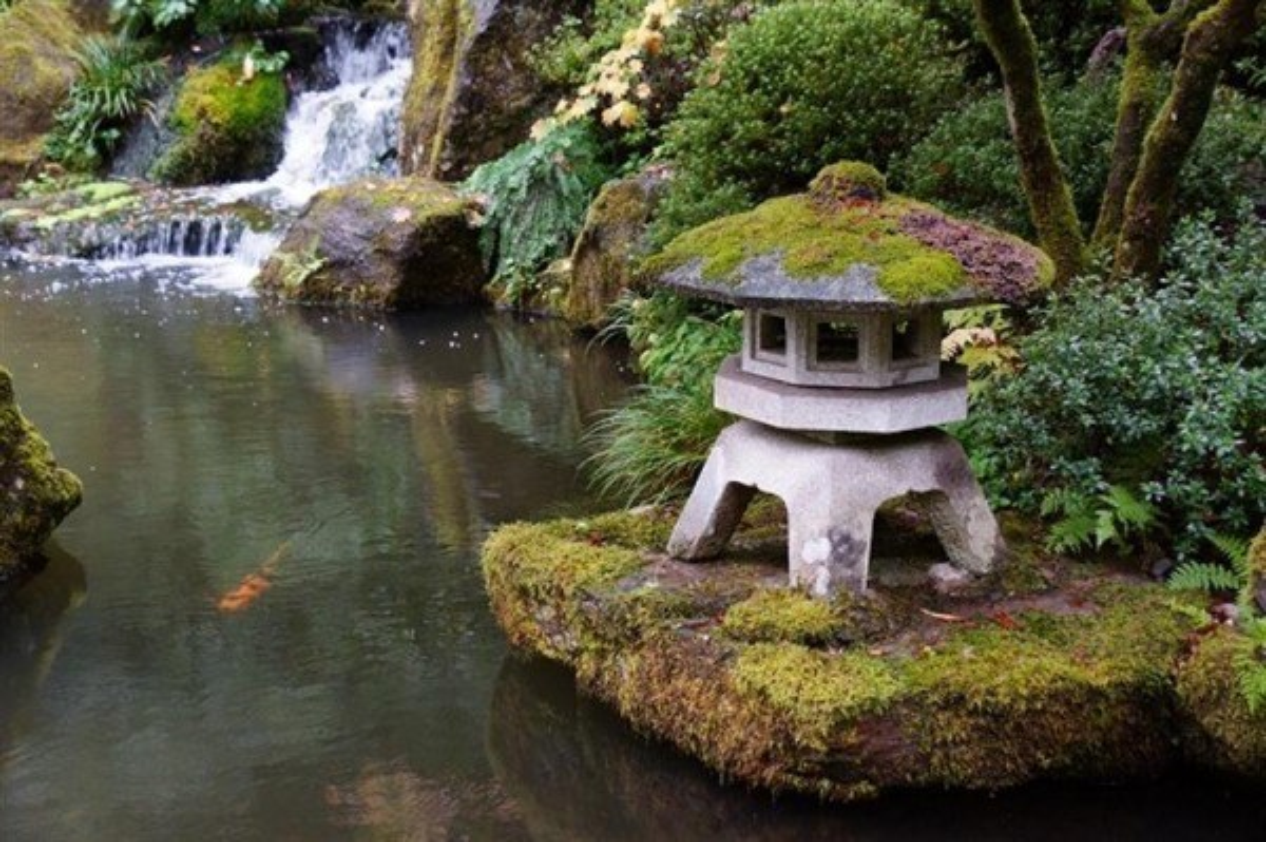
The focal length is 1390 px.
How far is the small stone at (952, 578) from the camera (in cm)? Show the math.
Opposite edges: (929, 578), (972, 578)
True size ~ 18.2 cm
Size in the image = 972 - 929 = 43 px
Distance from the camera = focal length * true size / size in the image = 1390 * 18.2 / 43 = 588.3 cm
